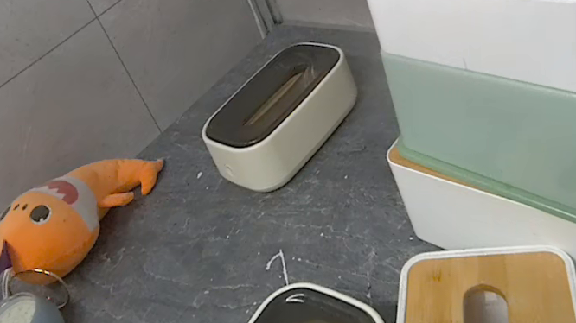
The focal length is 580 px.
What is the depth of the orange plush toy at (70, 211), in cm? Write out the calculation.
Actual span ≈ 8.3 cm
Edges: (44, 185), (96, 236)
Span in the image = √((96 - 44)² + (236 - 185)²) = 73 px
Distance from the camera = focal length × actual span / span in the image = 580 × 8.3 / 73 = 65.9 cm
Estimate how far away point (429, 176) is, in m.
0.47
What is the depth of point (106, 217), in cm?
76.2
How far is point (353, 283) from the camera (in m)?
0.54
